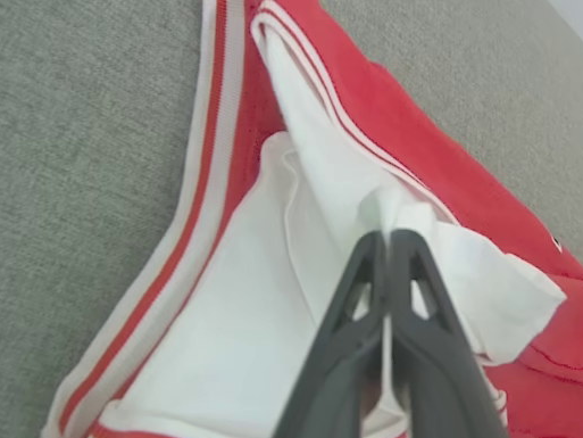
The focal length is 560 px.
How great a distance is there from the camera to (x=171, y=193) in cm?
20.2

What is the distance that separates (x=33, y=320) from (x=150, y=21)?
11.2 centimetres

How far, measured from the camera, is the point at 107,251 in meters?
0.18

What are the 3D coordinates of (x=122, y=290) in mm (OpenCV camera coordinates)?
(-53, 23, 186)

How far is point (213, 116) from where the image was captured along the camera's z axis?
21.5cm

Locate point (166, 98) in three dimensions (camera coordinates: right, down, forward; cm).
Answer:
(-4.4, -4.3, 20.9)

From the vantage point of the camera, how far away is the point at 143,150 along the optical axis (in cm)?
20.0

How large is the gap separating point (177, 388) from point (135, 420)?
1.5 centimetres

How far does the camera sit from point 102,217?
18.7cm

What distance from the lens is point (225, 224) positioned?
0.20 metres

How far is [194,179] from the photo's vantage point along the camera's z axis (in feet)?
0.68

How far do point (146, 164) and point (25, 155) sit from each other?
3.6cm

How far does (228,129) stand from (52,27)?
0.210ft

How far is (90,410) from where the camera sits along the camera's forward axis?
6.82 inches

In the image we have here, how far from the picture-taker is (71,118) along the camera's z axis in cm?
18.8

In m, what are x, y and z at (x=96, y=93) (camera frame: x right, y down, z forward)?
(-0.063, -0.041, 0.195)
